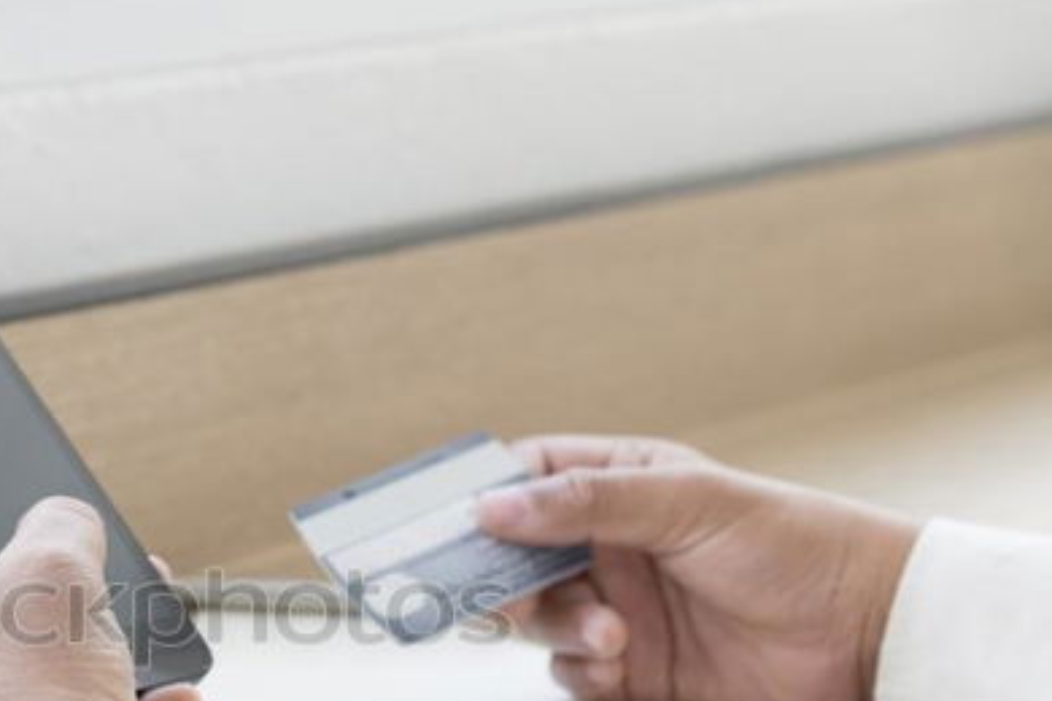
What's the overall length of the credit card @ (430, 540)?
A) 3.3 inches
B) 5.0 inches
A
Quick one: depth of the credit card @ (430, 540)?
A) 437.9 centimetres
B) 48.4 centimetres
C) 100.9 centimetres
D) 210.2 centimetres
C
